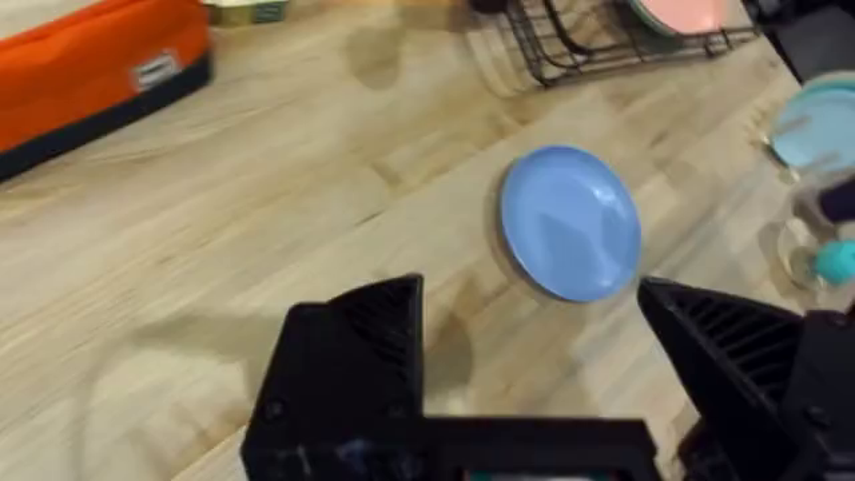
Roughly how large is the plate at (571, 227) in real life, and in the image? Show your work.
Real size ≈ 17.6 cm
Edges: (534, 151), (606, 295)
Apparent size = sqrt((606 - 534)^2 + (295 - 151)^2) = 161 px
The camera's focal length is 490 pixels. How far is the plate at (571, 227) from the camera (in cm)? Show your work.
Distance from the camera = focal length * real size / apparent size = 490 * 17.6 / 161 = 53.6 cm
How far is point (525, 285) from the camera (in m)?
0.511
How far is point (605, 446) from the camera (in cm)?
10.5
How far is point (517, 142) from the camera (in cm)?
55.2
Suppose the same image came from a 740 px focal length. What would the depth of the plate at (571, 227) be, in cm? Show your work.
Distance from the camera = focal length * real size / apparent size = 740 * 17.6 / 161 = 80.9 cm
